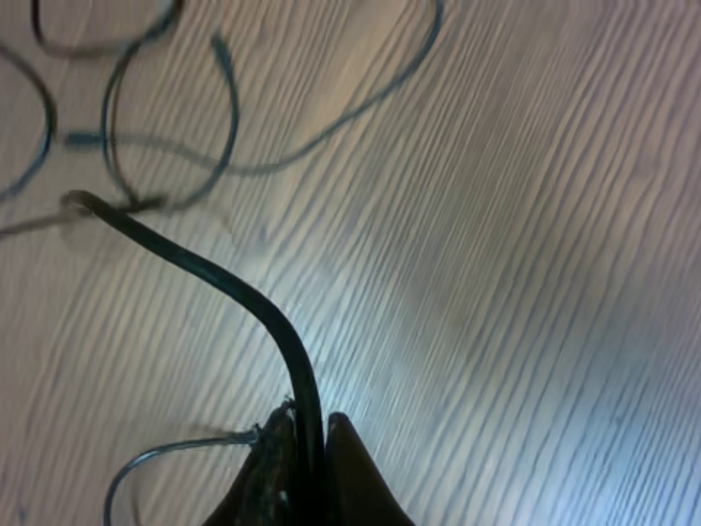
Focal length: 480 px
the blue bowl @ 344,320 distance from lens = not found
estimated depth of pixel 98,479 = 34.2 cm
real distance pixel 282,304 to the table @ 560,219 = 19.8 cm
